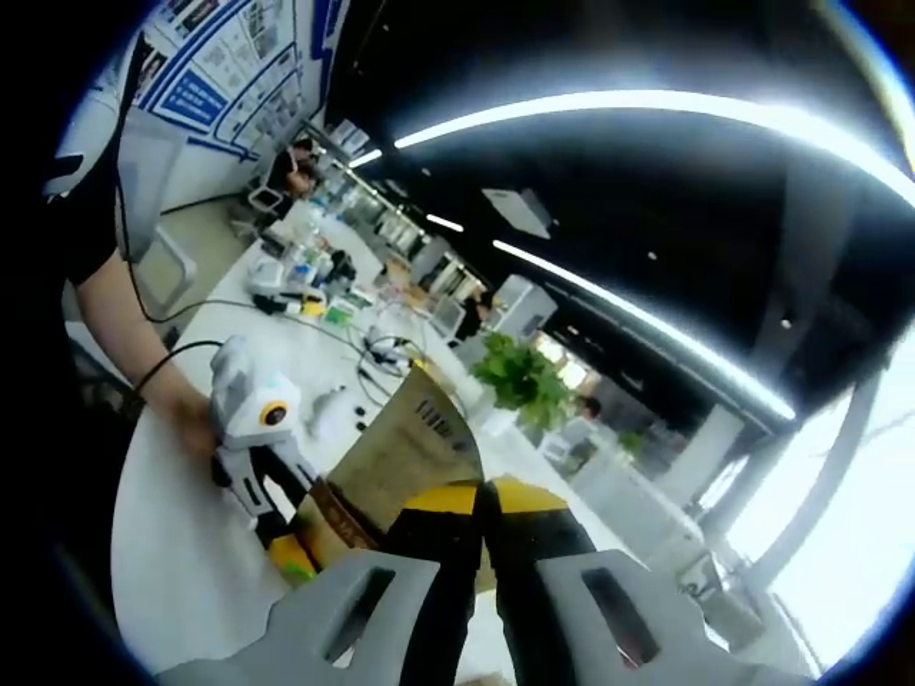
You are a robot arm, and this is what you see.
Determine whether the plant at (525, 382) is wider than 8 cm.
(a) No (b) Yes
(b) Yes

Tell me how far into the scene the plant at (525, 382) sits, measured from the camera.
(a) 43.1 cm (b) 87.6 cm (c) 10.5 cm (d) 21.2 cm
(b) 87.6 cm

